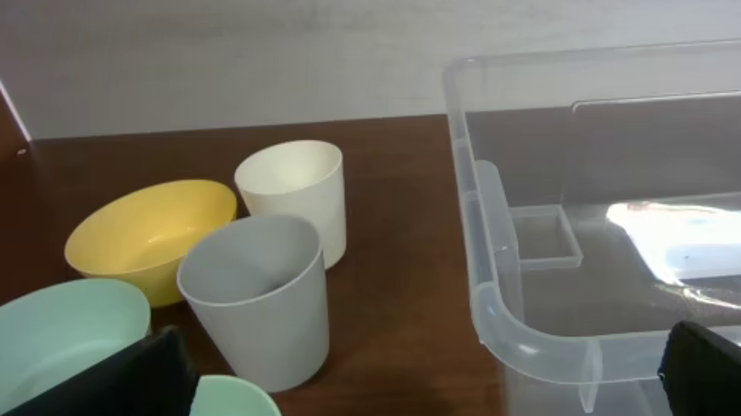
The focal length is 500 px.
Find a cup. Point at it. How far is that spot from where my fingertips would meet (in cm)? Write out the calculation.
Where the fingertips would meet: at (428, 351), depth ≈ 9.5 cm
Cup: at (290, 176), depth ≈ 37.8 cm
Forward = object depth − fingertip depth = 37.8 − 9.5 = 28.3 cm
Right of the fingertips ≈ -10.8 cm
Down from the fingertips ≈ -3.4 cm
Total distance = √(forward² + right² + down²) = √(28.3² + (-10.8)² + (-3.4)²) = 30.5 cm
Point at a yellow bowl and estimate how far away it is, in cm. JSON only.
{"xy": [131, 241], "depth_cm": 40.0}
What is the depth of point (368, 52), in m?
0.60
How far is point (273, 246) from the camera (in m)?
0.30
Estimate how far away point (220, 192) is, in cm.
41.3
